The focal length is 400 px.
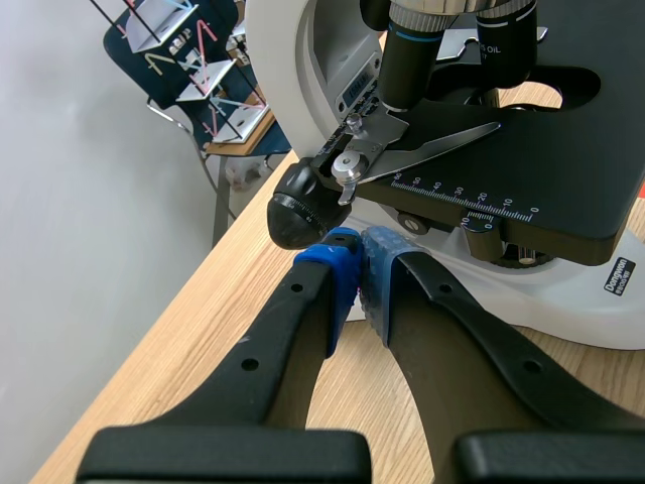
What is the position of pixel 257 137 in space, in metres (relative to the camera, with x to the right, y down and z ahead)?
(-0.196, -0.322, 1.141)

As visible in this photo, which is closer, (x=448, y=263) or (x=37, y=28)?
(x=448, y=263)

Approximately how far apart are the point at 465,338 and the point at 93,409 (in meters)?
0.486

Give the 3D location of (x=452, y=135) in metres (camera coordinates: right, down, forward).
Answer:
(0.055, -0.050, 0.174)

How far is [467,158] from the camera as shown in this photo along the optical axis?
0.541 feet

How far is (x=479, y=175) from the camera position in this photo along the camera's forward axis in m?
0.158

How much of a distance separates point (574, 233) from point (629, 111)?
5.8cm

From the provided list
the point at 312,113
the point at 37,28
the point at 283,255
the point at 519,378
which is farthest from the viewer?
the point at 37,28

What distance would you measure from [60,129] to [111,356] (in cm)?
67.4

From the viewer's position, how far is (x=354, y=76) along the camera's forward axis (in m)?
0.232

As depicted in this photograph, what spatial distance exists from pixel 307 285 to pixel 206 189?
1.457 m

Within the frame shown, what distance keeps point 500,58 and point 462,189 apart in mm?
56

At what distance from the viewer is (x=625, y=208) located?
13.0 centimetres

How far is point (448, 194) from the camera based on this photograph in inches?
6.29

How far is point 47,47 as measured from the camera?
1.025 metres

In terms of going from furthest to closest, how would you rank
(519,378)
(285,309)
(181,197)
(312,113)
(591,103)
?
(181,197)
(312,113)
(591,103)
(285,309)
(519,378)

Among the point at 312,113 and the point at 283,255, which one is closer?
the point at 312,113

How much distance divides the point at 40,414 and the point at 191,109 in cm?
94.7

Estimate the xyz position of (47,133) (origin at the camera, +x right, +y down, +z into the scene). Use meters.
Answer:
(-0.739, -0.308, 1.043)

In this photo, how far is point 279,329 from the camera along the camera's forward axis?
0.265 feet

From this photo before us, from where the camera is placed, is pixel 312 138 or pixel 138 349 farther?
pixel 138 349

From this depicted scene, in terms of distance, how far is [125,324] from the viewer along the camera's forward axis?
124.4cm

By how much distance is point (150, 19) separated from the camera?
0.974m
